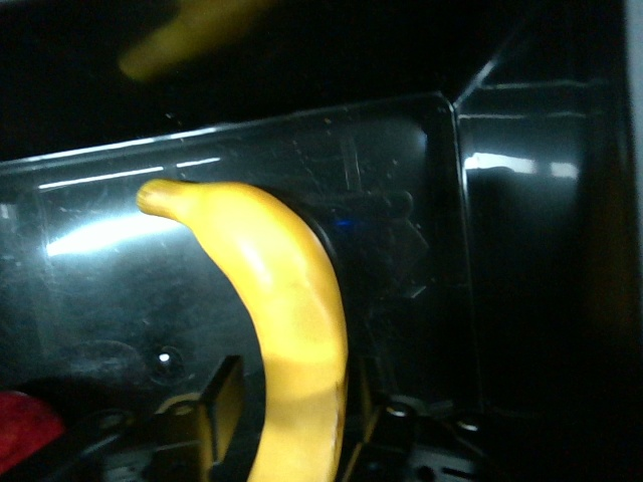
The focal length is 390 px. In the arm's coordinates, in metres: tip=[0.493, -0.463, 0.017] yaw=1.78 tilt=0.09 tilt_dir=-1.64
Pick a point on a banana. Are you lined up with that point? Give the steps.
Banana: at (268, 253)
Spot straight below the gripper: (300, 392)
Offset right in the image ≈ -0.008 m
Offset up in the image ≈ 0.061 m
Image right, in the arm's axes = (cos(yaw), sin(yaw)) = (cos(1.78), sin(1.78)) = (-0.208, 0.978)
Image up, in the arm's axes = (-sin(yaw), cos(yaw)) = (-0.978, -0.208)
Move = offset right × image right + offset up × image up = -0.008 × (-0.208, 0.978) + 0.061 × (-0.978, -0.208) = (-0.058, -0.021) m
Target = tip + move = (0.493, -0.463) + (-0.058, -0.021) = (0.435, -0.484) m
Length of the move = √((-0.058)² + (-0.021)²) = 0.062 m
Lined up (within 0.02 m)? 0.062 ≥ 0.02, so no
